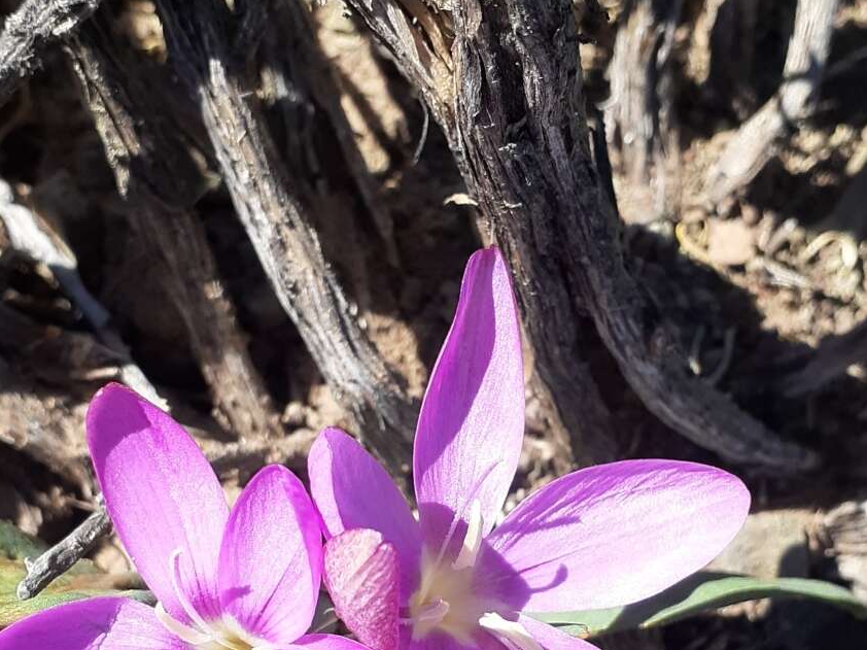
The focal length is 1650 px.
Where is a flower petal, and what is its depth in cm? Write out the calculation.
Pixel: (474, 403)
Endpoints: (438, 534), (494, 249)
Size in the image = √((494 − 438)² + (534 − 249)²) = 290 px
Real size ≈ 2.2 cm
Depth = focal length × real size / size in the image = 1650 × 2.2 / 290 = 12.5 cm
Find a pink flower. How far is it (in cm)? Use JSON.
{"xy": [516, 582], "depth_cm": 13.1}
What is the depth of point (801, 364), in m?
0.171
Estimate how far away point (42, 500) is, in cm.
16.3
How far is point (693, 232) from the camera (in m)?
0.173
